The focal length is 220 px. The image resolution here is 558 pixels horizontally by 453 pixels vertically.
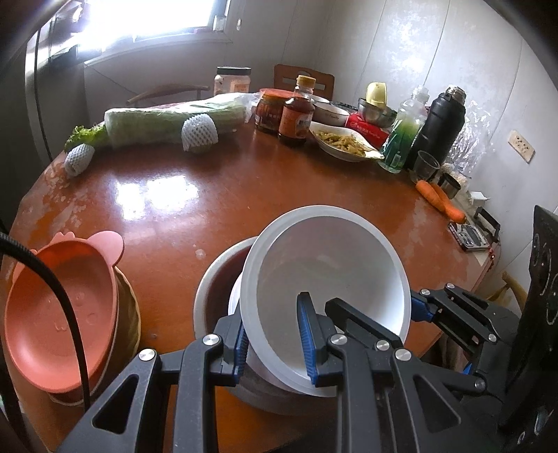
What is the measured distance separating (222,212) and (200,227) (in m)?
0.036

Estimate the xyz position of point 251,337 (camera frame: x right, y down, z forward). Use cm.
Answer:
(-1.1, 4.1, 8.7)

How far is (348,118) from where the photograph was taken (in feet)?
1.574

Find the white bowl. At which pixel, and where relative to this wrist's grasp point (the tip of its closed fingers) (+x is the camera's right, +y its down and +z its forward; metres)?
(327, 278), offset (0.039, -0.008, 0.028)

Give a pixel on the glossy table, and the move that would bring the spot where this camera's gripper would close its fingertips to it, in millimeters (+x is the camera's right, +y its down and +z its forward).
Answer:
[153,194], offset (-169, -102, 123)

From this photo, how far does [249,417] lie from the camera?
12.5 cm

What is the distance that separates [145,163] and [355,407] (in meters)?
0.394

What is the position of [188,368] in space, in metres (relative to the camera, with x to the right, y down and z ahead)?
(-0.031, 0.044, 0.061)

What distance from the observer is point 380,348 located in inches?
2.97

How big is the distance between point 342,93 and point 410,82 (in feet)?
1.621

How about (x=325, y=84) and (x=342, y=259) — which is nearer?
(x=342, y=259)

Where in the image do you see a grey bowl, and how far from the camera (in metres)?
(212, 289), 0.148 metres

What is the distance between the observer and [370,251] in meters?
0.138

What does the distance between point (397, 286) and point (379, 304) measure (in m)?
0.019

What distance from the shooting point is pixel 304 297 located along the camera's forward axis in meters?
0.114

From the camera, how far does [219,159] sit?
1.087 feet

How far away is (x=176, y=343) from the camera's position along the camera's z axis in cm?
15.1

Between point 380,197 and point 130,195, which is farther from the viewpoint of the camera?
point 380,197

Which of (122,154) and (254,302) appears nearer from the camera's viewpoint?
(254,302)

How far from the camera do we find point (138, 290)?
171 millimetres
